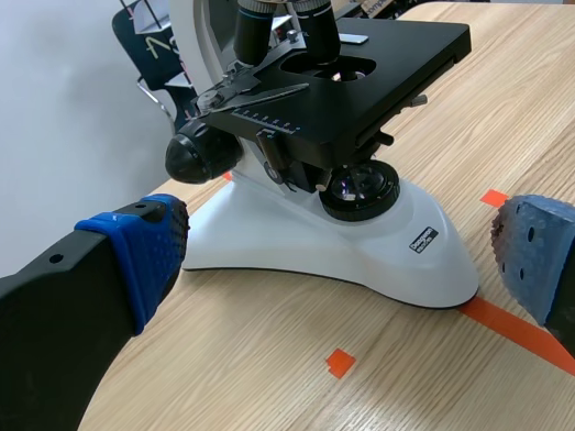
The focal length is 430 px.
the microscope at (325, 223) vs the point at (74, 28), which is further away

Looks like the point at (74, 28).

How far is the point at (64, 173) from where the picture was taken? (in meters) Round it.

1.32 m or so.

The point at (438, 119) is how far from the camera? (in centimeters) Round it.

Close to 52 cm.

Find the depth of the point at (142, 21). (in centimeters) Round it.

125 cm.

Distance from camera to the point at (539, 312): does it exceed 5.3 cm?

yes

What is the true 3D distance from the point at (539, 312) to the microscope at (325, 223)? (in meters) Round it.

It comes to 0.25 m.

